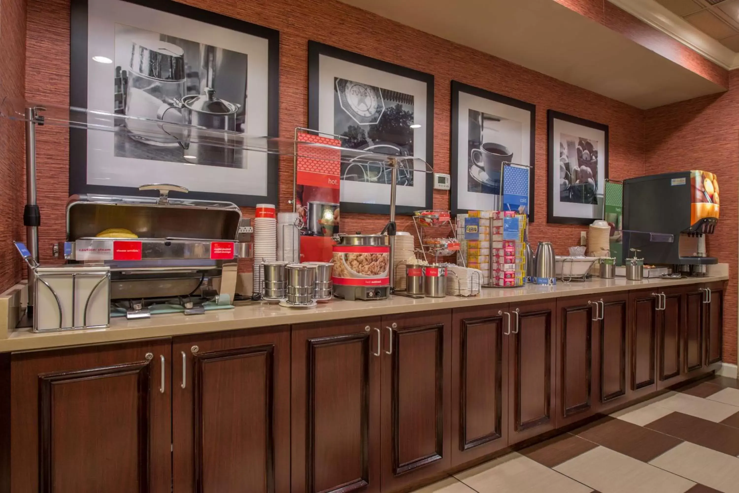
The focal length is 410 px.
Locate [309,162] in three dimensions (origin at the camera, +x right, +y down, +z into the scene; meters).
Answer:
(-0.32, -0.44, 2.15)

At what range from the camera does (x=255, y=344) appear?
1434mm

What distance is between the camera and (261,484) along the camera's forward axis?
4.75ft

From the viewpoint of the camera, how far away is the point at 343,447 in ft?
5.32

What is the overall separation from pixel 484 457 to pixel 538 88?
2.81 meters

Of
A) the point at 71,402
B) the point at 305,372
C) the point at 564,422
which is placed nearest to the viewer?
the point at 71,402

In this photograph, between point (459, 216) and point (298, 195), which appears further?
point (459, 216)

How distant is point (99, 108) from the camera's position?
1.73m

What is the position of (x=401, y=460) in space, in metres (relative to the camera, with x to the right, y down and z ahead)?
(0.14, 0.93, 1.78)

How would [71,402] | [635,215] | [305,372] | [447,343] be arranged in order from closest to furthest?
1. [71,402]
2. [305,372]
3. [447,343]
4. [635,215]

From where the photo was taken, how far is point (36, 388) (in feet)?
3.68

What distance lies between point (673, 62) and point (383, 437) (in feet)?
11.6

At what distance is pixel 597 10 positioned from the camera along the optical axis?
102 inches

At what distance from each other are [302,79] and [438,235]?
4.26 feet

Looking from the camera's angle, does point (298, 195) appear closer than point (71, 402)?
No

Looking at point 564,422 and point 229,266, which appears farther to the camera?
point 564,422

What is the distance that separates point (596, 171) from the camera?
381 centimetres

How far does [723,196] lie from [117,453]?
16.0 ft

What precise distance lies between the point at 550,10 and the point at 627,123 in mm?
2293

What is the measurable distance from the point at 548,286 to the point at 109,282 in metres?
2.37

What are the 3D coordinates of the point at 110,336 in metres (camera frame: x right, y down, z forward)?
(-0.75, 0.26, 1.19)

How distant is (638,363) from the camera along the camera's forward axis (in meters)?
2.88

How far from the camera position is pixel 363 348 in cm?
167
